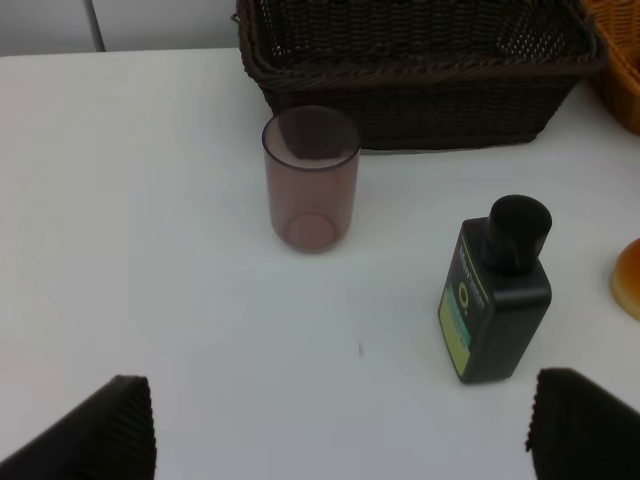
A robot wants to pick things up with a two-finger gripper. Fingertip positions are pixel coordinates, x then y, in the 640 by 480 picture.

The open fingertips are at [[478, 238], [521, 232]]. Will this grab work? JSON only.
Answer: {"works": false, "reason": "too_narrow"}

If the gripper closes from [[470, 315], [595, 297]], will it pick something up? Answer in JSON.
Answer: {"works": false, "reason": "misses"}

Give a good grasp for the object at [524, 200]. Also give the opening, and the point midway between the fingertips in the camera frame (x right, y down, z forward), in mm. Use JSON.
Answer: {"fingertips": [[449, 253], [565, 259]], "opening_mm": 65, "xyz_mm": [102, 7, 341]}

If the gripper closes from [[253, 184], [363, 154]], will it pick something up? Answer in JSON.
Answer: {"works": true}

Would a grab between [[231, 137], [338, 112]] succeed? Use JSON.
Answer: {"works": false, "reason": "misses"}

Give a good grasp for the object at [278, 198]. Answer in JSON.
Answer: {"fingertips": [[249, 168], [371, 172]]}

